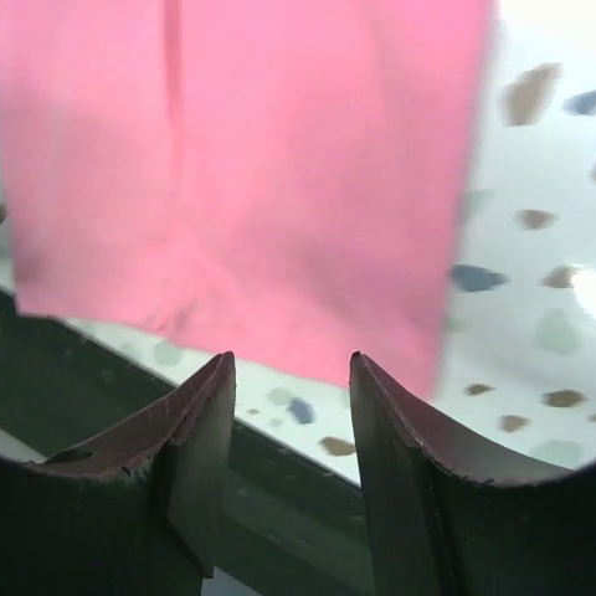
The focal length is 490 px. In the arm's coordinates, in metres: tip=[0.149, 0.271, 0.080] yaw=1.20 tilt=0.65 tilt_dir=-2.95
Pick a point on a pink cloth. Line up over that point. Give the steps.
Pink cloth: at (234, 173)
Spot straight below the gripper: (353, 296)
Gap right in the picture ≈ -0.050 m
Gap up in the picture ≈ 0.051 m
Picture right, in the arm's axes = (cos(yaw), sin(yaw)) = (cos(1.20), sin(1.20)) = (0.362, 0.932)
Picture up, in the arm's axes = (-sin(yaw), cos(yaw)) = (-0.932, 0.362)
Move = gap right × picture right + gap up × picture up = -0.050 × (0.362, 0.932) + 0.051 × (-0.932, 0.362) = (-0.066, -0.028) m
Target = tip + move = (0.149, 0.271) + (-0.066, -0.028) = (0.083, 0.243) m
Distance to move = √((-0.066)² + (-0.028)²) = 0.072 m
Lined up before the move (within 0.02 m)? 0.072 ≥ 0.02, so no
